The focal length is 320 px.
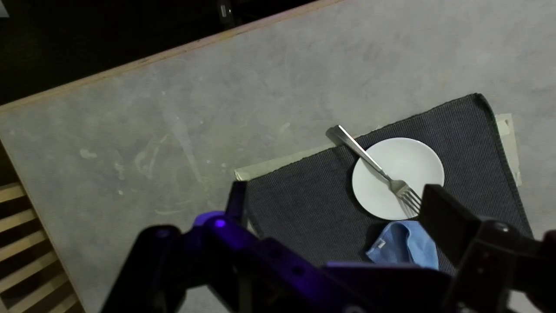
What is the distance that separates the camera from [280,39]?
1.648 ft

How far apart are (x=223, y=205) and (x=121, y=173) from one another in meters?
0.207

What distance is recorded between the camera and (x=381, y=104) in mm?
502

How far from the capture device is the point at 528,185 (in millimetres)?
510

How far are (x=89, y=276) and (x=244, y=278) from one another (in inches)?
29.86

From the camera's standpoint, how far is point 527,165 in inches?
19.71

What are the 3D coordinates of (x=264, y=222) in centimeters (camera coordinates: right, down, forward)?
(-2.7, 11.9, 59.0)

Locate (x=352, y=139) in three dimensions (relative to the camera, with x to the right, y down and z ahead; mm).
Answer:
(119, -31, 514)

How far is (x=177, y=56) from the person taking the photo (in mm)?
535

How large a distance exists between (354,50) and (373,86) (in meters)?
0.062

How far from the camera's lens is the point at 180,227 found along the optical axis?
0.629 metres

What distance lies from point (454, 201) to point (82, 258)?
76.6 cm

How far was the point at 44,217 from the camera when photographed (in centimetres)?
66.8

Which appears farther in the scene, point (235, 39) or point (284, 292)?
point (235, 39)

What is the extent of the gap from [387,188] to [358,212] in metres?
0.066

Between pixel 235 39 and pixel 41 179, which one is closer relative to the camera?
pixel 235 39

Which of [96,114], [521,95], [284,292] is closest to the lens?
[284,292]

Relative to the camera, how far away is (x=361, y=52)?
0.488 metres

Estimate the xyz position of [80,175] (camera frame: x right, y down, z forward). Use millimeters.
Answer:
(-390, 34, 627)

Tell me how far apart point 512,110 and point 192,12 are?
1115 millimetres

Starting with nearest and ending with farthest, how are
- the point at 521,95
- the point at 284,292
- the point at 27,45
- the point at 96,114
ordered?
the point at 284,292 → the point at 521,95 → the point at 96,114 → the point at 27,45

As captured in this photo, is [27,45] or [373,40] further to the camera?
[27,45]

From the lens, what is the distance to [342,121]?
521 millimetres
